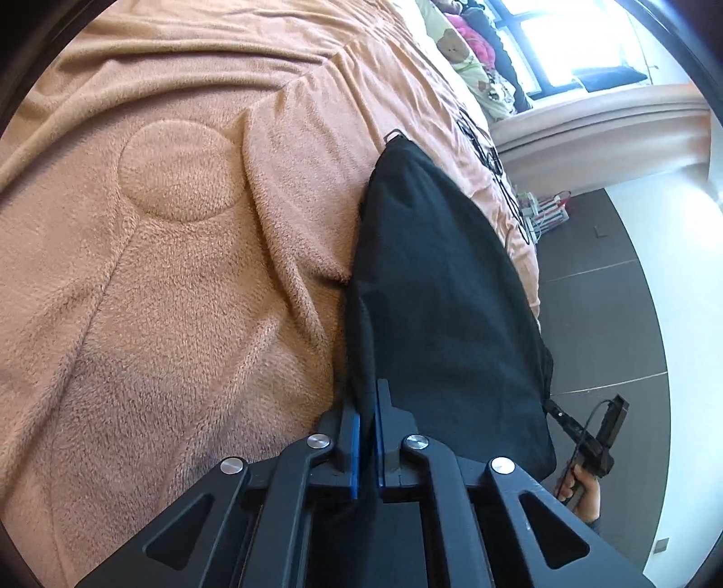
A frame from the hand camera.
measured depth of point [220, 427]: 73 mm
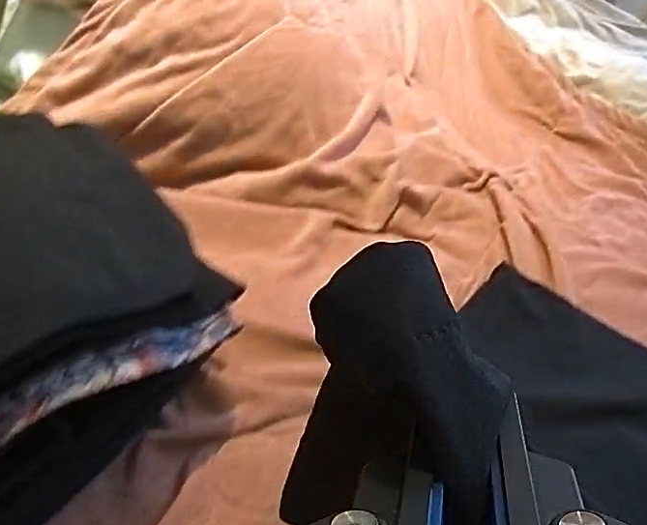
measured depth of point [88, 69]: 469 mm
